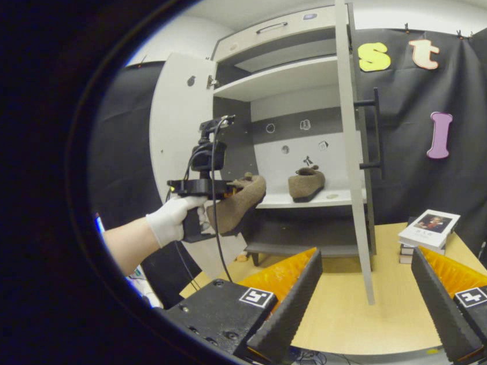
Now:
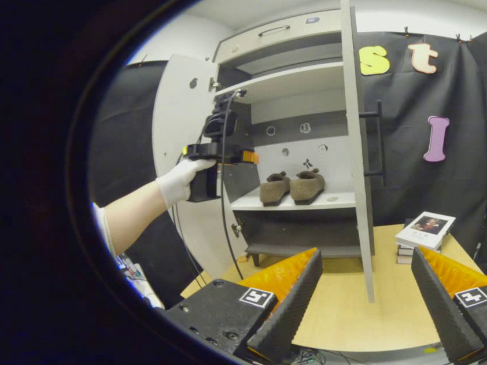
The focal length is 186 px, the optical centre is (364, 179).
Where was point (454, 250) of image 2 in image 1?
[459, 249]
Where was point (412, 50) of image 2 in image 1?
[413, 46]
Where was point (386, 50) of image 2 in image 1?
[387, 46]
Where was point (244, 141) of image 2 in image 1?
[243, 139]
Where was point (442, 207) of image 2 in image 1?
[446, 205]
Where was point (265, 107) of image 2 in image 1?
[264, 105]
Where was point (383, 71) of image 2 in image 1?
[384, 67]
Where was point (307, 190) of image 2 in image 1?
[305, 187]
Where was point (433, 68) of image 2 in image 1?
[435, 64]
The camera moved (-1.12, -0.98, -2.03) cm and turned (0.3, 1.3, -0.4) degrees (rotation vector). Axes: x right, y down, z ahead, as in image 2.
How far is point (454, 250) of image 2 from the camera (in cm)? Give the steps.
In image 1: (459, 249)
Lens distortion: too large to triangulate
Depth by eye ≈ 66.9 cm
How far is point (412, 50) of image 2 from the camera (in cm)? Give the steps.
In image 1: (413, 46)
Lens distortion: too large to triangulate
Depth by eye ≈ 86.2 cm
